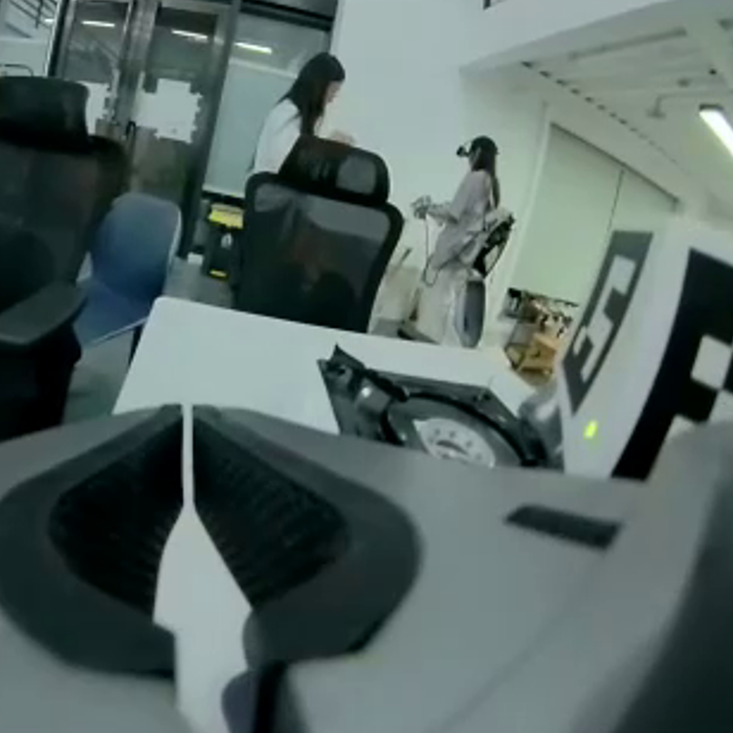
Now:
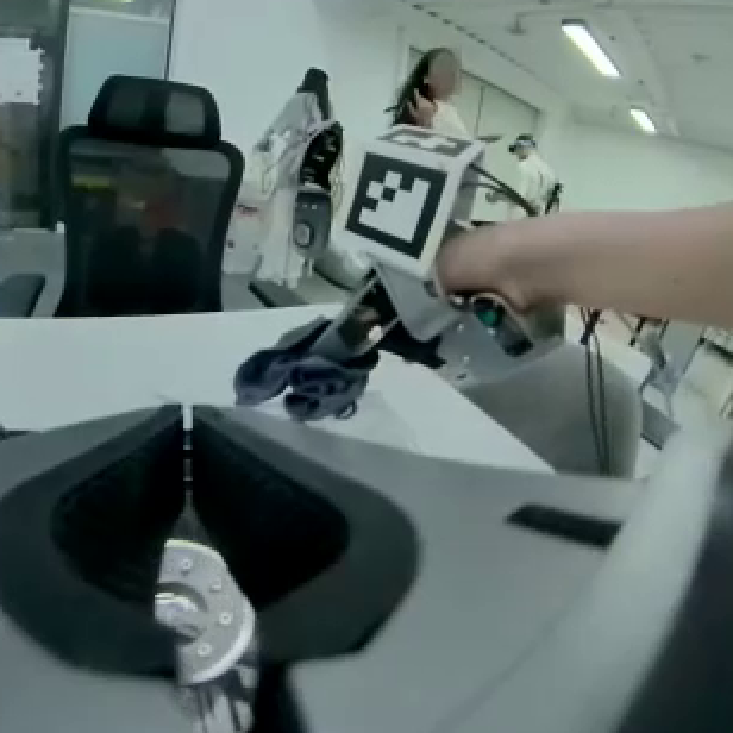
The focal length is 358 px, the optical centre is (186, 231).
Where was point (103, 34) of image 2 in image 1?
[256, 86]
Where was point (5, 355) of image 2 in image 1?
[250, 337]
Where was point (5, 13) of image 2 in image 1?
[169, 56]
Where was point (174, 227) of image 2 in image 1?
[336, 272]
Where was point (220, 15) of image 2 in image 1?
[368, 79]
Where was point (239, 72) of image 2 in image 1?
[390, 136]
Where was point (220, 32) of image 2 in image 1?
[367, 95]
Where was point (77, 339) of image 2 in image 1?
[297, 336]
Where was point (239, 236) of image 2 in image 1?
hidden
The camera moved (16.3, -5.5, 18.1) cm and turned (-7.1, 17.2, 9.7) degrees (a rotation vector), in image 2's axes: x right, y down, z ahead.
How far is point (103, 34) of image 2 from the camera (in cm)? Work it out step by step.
Same point in image 1: (256, 86)
Lens distortion: too large to triangulate
Depth by eye ≈ 279.6 cm
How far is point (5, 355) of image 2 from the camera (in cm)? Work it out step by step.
Same point in image 1: (250, 337)
Lens distortion: too large to triangulate
Depth by eye ≈ 38.1 cm
